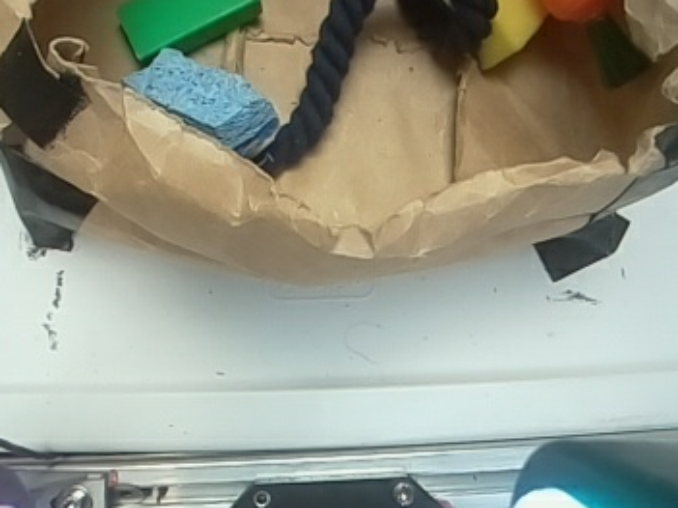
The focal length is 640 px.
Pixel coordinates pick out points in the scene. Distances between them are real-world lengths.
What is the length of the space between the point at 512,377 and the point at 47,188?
208 millimetres

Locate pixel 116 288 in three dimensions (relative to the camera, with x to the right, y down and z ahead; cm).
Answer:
(-9.8, 1.5, 27.5)

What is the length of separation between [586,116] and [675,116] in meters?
0.106

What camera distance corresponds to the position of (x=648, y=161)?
0.571 ft

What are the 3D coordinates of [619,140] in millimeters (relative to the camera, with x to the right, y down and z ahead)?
(117, -48, 280)

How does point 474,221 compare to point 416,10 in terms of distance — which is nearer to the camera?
point 474,221

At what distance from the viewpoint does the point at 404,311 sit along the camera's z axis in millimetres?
286

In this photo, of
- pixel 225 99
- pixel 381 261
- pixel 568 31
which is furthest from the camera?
pixel 568 31

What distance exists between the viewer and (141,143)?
0.546 ft

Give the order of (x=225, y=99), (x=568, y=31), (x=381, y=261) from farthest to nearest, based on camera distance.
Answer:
(x=568, y=31) > (x=225, y=99) > (x=381, y=261)

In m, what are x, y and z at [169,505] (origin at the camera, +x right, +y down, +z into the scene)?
(-0.073, 0.109, 0.266)

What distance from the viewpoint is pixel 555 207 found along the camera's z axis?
0.182 m

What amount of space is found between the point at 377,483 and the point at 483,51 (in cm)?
19.3

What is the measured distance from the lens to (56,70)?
0.162 meters

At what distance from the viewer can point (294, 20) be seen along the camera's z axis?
0.301 m

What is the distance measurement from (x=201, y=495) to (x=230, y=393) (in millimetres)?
47

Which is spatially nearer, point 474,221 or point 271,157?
point 474,221

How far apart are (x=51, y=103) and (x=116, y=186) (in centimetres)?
2.9

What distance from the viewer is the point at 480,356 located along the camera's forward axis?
0.288m

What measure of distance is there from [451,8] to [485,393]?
171 mm

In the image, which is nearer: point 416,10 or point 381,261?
point 381,261

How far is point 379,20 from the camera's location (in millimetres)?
306

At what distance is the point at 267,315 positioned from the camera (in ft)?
0.919
